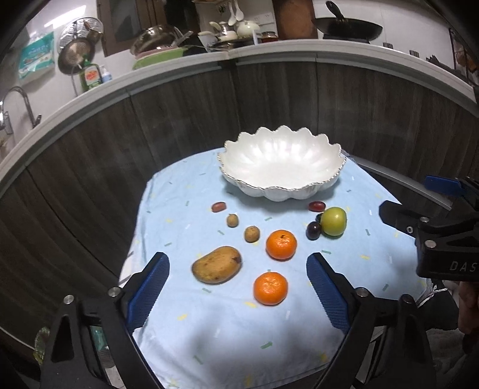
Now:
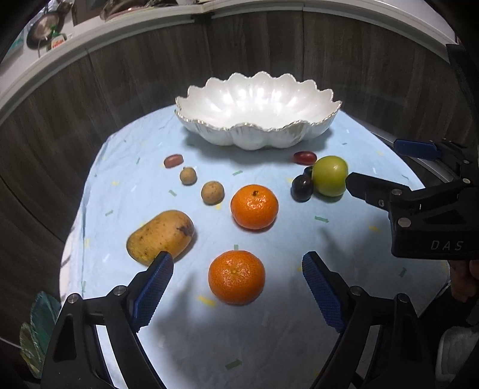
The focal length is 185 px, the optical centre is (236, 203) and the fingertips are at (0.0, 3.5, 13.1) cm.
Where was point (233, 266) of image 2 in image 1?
[270, 280]
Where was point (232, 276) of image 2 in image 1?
[269, 286]
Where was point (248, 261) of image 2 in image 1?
[278, 277]
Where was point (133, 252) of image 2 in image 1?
[199, 273]
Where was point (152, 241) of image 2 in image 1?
[215, 266]
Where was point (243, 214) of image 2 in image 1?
[274, 250]
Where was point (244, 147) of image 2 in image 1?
[273, 200]
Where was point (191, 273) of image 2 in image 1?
[239, 287]
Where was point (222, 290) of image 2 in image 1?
[263, 295]
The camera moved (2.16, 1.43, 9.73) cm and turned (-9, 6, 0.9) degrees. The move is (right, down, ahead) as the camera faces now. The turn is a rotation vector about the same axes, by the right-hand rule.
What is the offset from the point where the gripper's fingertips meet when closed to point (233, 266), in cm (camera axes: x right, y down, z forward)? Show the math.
In image 1: (270, 280)
Lens distortion: too large to triangulate
Depth by eye ≈ 13.0 cm
Right of the camera ≈ -0.2 cm
Down from the camera ≈ 4.6 cm
From the fingertips = (right, down, depth) - fingertips = (-0.2, 4.6, 13.0) - (0.0, 3.5, 13.1) = (-0.2, 1.1, -0.1) cm
Between the fingers? maybe
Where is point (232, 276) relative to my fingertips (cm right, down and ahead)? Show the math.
In image 1: (269, 286)
Lens distortion: too large to triangulate
Depth by eye ≈ 12.5 cm
Right of the camera ≈ -0.3 cm
Down from the camera ≈ 5.2 cm
From the fingertips = (right, down, depth) - fingertips = (-0.3, 5.2, 12.5) - (0.0, 3.5, 13.1) = (-0.3, 1.7, -0.6) cm
Between the fingers? maybe
